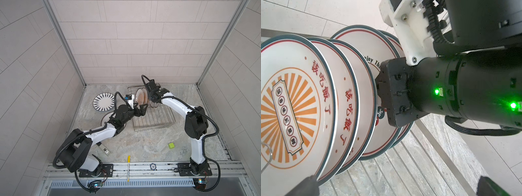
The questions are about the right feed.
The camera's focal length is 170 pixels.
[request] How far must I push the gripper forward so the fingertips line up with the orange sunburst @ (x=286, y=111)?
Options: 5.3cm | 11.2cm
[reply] 11.2cm
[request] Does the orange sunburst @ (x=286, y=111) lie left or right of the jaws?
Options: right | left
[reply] left
